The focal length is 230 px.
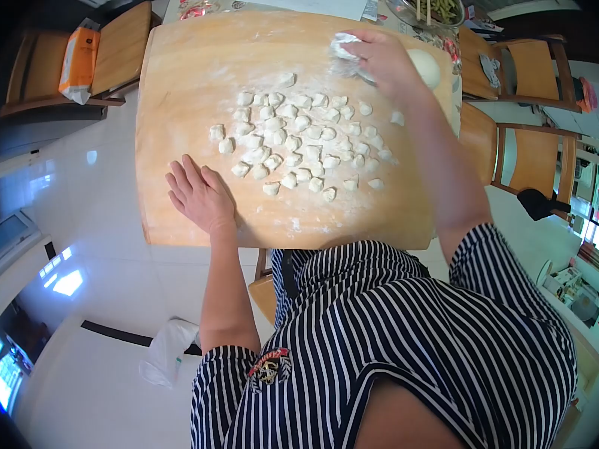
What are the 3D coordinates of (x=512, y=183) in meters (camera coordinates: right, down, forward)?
(1.035, -0.217, 0.745)

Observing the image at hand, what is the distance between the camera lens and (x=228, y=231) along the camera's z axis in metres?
0.41

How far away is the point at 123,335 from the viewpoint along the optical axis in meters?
1.11

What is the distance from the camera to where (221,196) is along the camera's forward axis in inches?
16.05

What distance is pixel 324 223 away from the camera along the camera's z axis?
0.48m

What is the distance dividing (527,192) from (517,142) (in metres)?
0.25

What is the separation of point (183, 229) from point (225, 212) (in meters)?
0.14

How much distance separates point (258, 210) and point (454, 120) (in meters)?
0.54

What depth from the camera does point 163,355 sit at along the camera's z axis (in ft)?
3.29

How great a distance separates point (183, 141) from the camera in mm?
394

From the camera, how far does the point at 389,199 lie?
472 millimetres

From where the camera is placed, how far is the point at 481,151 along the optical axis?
2.575 feet

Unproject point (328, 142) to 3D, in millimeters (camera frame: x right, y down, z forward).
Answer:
(54, -158, 422)

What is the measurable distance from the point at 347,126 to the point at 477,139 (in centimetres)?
83.6

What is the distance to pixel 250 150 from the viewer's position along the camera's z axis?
16.21 inches

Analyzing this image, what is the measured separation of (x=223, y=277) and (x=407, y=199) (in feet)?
1.33

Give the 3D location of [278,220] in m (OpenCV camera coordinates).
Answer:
(-0.042, -0.009, 0.473)

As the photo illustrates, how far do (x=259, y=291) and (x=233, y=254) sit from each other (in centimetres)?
60.4
